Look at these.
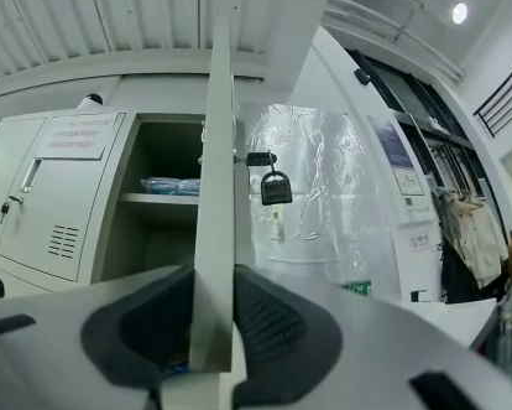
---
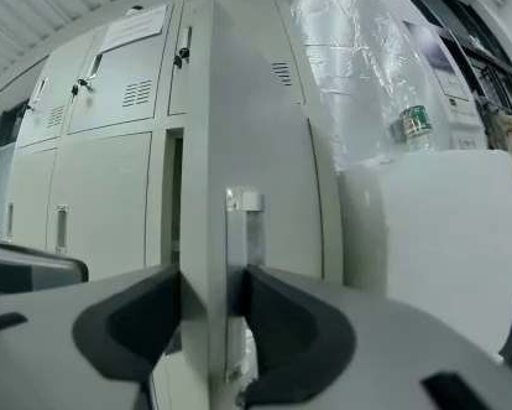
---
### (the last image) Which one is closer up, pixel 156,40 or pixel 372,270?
It looks like pixel 372,270 is nearer.

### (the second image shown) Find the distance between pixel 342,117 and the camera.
37.8 centimetres, roughly.

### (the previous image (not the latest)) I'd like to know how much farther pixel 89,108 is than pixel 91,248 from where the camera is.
It's 8.5 centimetres deeper.

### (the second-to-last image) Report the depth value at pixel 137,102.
93.0 centimetres.

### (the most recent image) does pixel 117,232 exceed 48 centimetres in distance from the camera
No

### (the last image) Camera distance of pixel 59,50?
About 30.4 centimetres.

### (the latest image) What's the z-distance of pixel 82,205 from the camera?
It's about 28.2 centimetres away.

